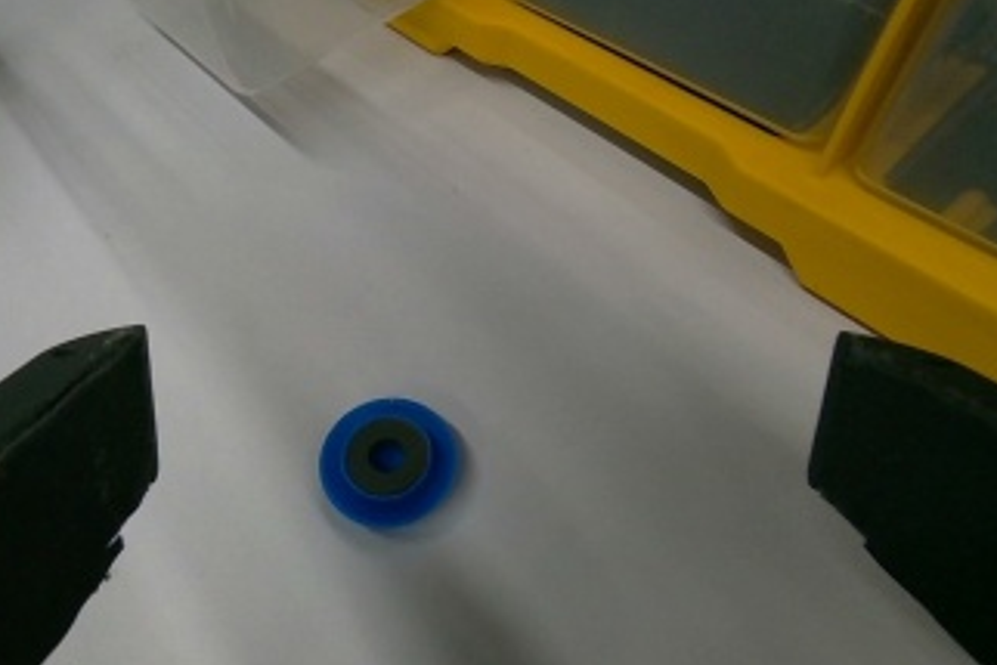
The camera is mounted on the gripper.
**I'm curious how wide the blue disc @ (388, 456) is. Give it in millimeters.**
29

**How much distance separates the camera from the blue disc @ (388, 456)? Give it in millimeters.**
146

